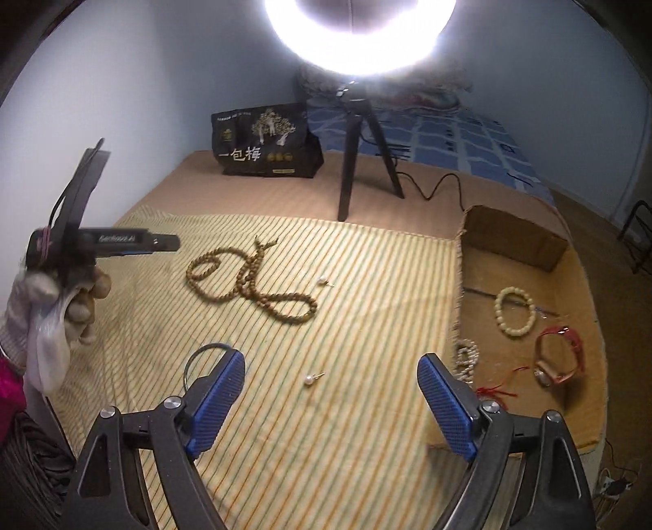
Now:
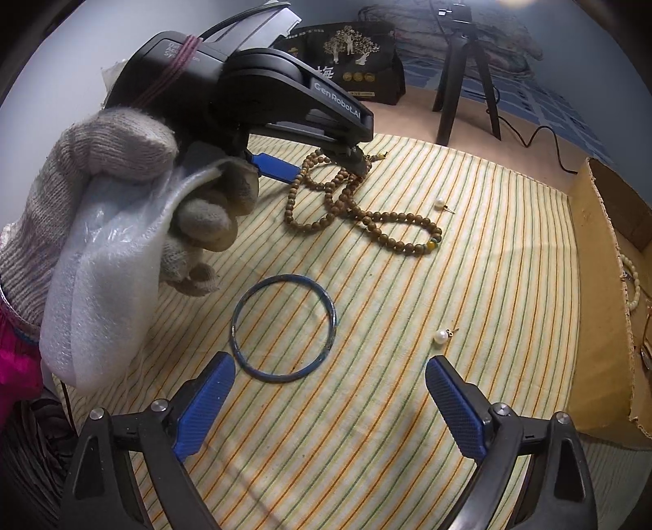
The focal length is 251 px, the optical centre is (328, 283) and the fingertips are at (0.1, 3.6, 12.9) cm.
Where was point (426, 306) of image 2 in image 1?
[301, 359]
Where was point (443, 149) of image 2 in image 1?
[339, 225]
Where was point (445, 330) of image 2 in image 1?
[311, 376]
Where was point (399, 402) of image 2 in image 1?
[284, 421]
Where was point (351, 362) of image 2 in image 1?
[253, 397]
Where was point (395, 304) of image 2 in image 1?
[280, 359]
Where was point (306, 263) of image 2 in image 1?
[228, 334]
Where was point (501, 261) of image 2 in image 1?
[365, 321]
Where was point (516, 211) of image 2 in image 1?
[392, 273]
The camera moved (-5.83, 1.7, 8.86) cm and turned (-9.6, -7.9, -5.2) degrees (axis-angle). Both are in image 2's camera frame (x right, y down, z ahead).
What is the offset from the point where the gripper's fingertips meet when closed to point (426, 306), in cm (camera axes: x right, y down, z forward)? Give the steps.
In image 1: (301, 359)
Lens distortion: small
Without the rotation = (301, 359) rotated by (9.6, 7.9, 5.2) degrees = (331, 313)
Shift in x = 331 − 426 = -95 px
Pixels from centre = 331 − 328 = 3 px
Depth = (focal length × move right − pixels from centre × move ahead) / shift = (251 × (-5.83) − 3 × 8.86) / (-95) = (-1463.33 − 26.58) / (-95) = -1489.91 / (-95) = 15.7 cm
Right of the camera ≈ 6.5 cm
Down from the camera ≈ 1.5 cm
From the fingertips = (right, down, depth) − fingertips = (6.5, 1.5, 15.7) − (0.1, 3.6, 12.9) = (6.4, -2.1, 2.8) cm
Would closing now pinch that exact spot? no
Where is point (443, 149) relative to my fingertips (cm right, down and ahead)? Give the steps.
In image 1: (339, 225)
Lens distortion: too large to triangulate
Depth by eye ≈ 23.0 cm
Right of the camera ≈ 13.0 cm
Down from the camera ≈ -14.9 cm
From the fingertips = (right, down, depth) − fingertips = (13.0, -14.9, 23.0) − (0.1, 3.6, 12.9) = (12.9, -18.5, 10.1) cm
Would closing now pinch that exact spot? no
